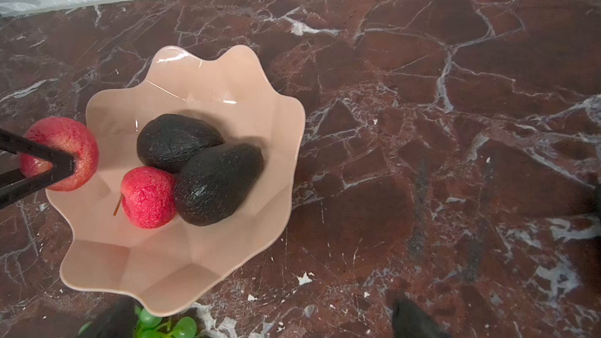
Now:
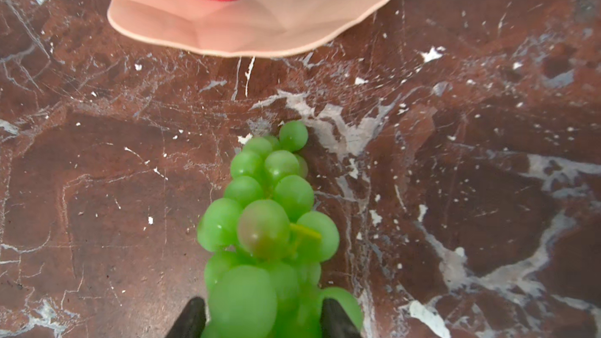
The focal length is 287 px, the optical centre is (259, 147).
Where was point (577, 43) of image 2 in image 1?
[410, 278]
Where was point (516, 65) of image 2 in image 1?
[366, 294]
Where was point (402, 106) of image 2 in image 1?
[280, 324]
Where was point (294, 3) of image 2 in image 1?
[205, 234]
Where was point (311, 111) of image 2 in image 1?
[213, 322]
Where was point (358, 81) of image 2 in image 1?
[250, 297]
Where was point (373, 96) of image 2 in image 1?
[260, 313]
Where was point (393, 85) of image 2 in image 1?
[275, 304]
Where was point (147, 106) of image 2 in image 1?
[96, 306]
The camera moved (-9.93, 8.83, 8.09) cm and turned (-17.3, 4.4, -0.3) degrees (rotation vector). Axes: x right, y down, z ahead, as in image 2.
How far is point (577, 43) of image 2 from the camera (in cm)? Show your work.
Match in image 1: (410, 278)
Lens distortion: small, but non-square pixels can throw off triangulation
Depth ≈ 18.4 cm
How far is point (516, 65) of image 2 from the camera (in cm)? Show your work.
Match in image 1: (366, 294)
Lens distortion: small, but non-square pixels can throw off triangulation
Depth ≈ 18.7 cm
